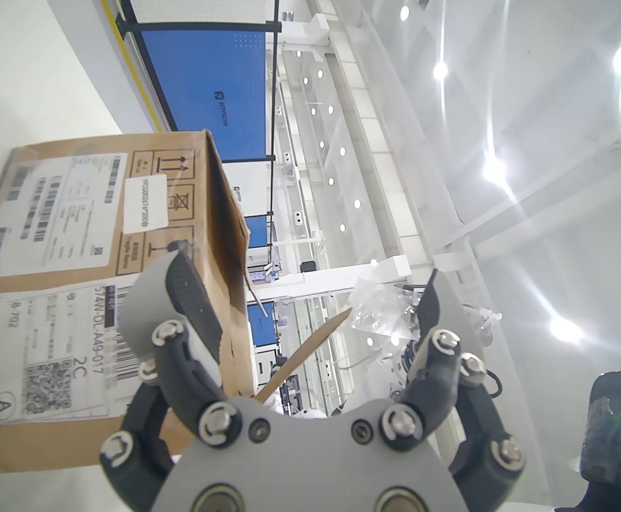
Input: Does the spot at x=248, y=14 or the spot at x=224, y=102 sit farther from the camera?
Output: The spot at x=224, y=102
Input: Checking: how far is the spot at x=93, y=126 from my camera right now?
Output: 0.31 m
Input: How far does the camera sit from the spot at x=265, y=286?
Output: 7.23 m
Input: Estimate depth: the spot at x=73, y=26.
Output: 1.11 m
